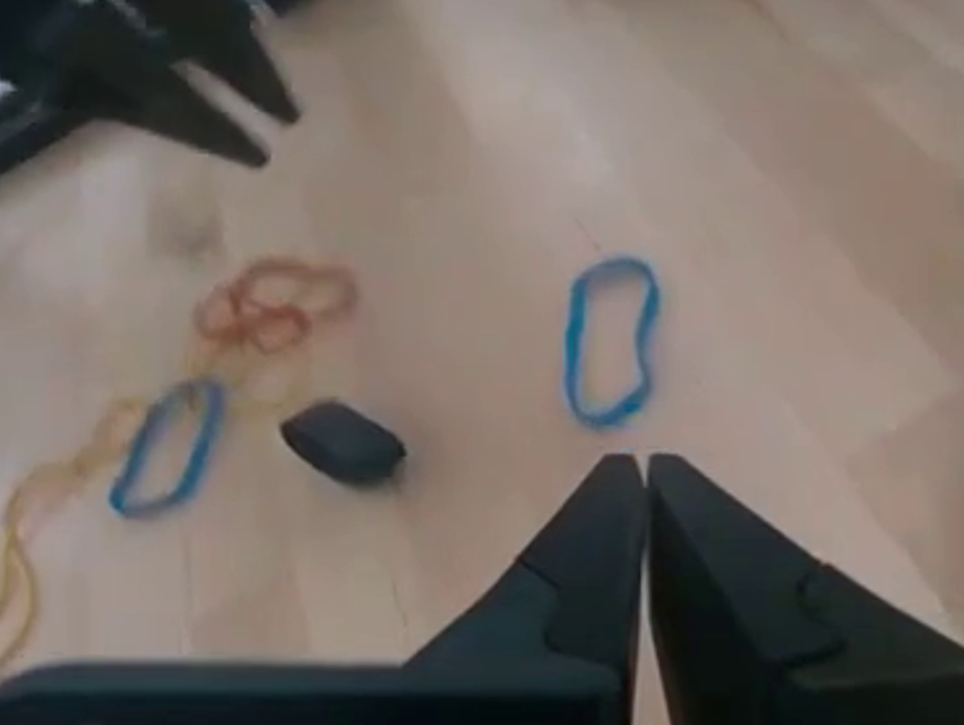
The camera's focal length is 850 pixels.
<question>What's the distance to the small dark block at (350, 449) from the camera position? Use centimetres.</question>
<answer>Approximately 31.6 centimetres.</answer>
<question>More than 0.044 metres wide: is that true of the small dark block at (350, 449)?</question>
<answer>no</answer>
